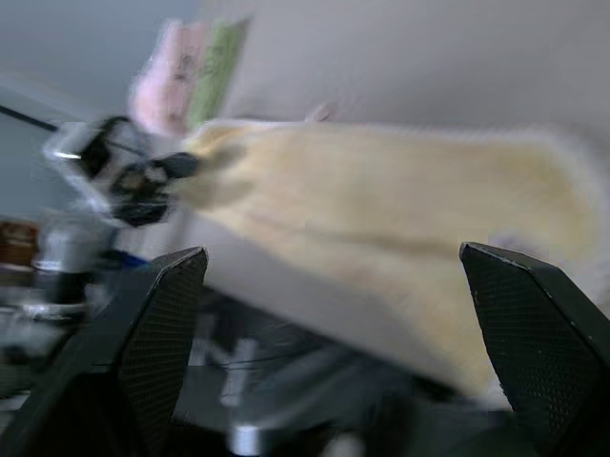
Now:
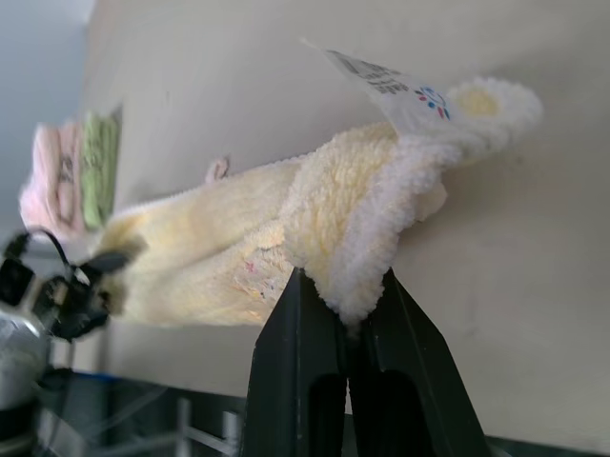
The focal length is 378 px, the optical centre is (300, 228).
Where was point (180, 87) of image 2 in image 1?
[330, 13]
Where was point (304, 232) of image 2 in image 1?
moved
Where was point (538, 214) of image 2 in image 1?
out of view
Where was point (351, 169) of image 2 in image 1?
moved
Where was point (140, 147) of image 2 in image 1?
[264, 65]
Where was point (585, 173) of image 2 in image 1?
out of view
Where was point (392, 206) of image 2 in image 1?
moved
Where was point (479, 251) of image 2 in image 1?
out of view
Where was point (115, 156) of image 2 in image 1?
[231, 68]
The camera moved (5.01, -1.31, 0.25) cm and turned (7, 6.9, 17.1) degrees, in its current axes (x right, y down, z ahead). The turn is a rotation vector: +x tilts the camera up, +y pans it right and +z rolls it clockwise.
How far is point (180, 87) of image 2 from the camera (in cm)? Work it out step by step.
In image 1: (330, 13)
Lens distortion: small
Corrected for the turn = (330, 13) rotated by (-7, -6.9, -17.1) degrees = (230, 76)
Disparity in x = 230 - 180 = 50 px
Pixels from centre = 230 - 300 = -70 px
Depth = (focal length × move right - pixels from centre × move ahead) / disparity = (378 × 5.01 - (-70) × 0.25) / 50 = (1893.78 - (-17.5)) / 50 = 1911.28 / 50 = 38.2 cm
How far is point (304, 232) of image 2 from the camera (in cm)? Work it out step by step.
In image 1: it moved, so can't triangulate
Depth by eye ≈ 7.3 cm
